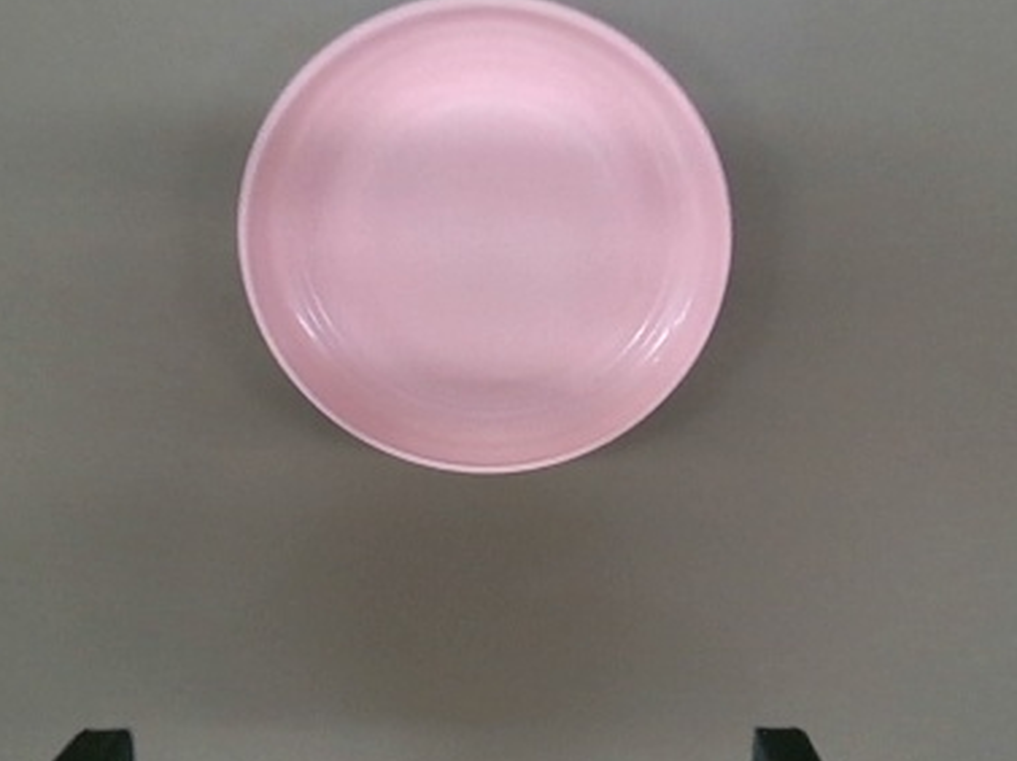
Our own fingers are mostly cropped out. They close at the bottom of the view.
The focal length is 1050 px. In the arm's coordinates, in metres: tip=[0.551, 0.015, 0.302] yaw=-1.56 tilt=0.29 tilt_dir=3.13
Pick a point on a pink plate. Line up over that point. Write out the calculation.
Pink plate: at (489, 222)
Going straight down, the gripper lands at: (490, 240)
Gap right in the picture ≈ 0.000 m
Gap up in the picture ≈ 0.008 m
Picture right, in the arm's axes = (cos(yaw), sin(yaw)) = (cos(-1.56), sin(-1.56)) = (0.011, -1.000)
Picture up, in the arm's axes = (-sin(yaw), cos(yaw)) = (1.000, 0.011)
Move = gap right × picture right + gap up × picture up = 0.000 × (0.011, -1.000) + 0.008 × (1.000, 0.011) = (0.008, 0.000) m
Target = tip + move = (0.551, 0.015) + (0.008, 0.000) = (0.559, 0.015) m
Distance to move = √(0.008² + 0.000²) = 0.008 m
Already lined up (within 0.02 m)? 0.008 < 0.02, so yes
